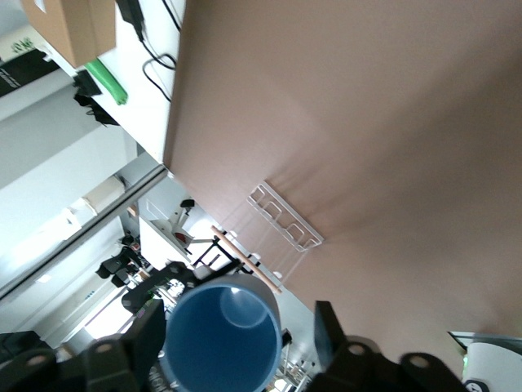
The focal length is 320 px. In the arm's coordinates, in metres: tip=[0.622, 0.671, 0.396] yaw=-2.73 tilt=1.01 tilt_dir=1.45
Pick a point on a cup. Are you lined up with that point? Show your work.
Cup: at (222, 341)
Spot straight below the gripper: (471, 28)
Offset right in the image ≈ -0.024 m
Offset up in the image ≈ -0.115 m
Image right, in the arm's axes = (cos(yaw), sin(yaw)) = (cos(-2.73), sin(-2.73)) = (-0.916, -0.400)
Image up, in the arm's axes = (-sin(yaw), cos(yaw)) = (0.400, -0.916)
Move = offset right × image right + offset up × image up = -0.024 × (-0.916, -0.400) + (-0.115) × (0.400, -0.916) = (-0.024, 0.115) m
Target = tip + move = (0.622, 0.671) + (-0.024, 0.115) = (0.598, 0.786) m
Distance to move = √((-0.024)² + 0.115²) = 0.117 m
Lined up (within 0.02 m)? 0.117 ≥ 0.02, so no
